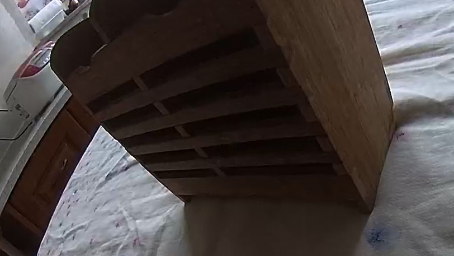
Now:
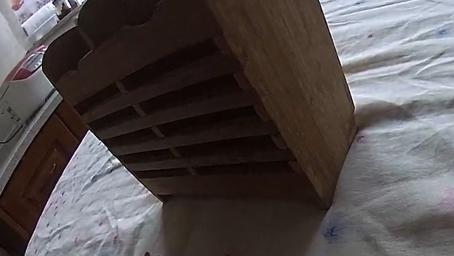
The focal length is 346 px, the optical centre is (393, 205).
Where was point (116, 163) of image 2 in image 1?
[131, 160]
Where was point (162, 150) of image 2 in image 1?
[187, 150]
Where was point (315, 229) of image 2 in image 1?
[358, 235]
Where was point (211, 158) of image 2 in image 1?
[242, 159]
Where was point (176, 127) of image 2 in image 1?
[203, 126]
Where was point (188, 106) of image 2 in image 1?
[219, 103]
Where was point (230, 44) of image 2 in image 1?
[273, 35]
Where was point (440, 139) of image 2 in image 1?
out of view
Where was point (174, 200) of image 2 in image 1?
[198, 201]
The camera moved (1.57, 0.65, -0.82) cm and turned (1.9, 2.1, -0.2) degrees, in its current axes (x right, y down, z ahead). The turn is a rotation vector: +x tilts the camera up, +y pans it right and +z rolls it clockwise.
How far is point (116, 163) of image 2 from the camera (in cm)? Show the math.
Same point in image 1: (131, 160)
Lens distortion: too large to triangulate
Depth: about 26.3 cm
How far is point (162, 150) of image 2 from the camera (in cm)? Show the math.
Same point in image 1: (187, 150)
Lens distortion: too large to triangulate
Depth: about 15.1 cm
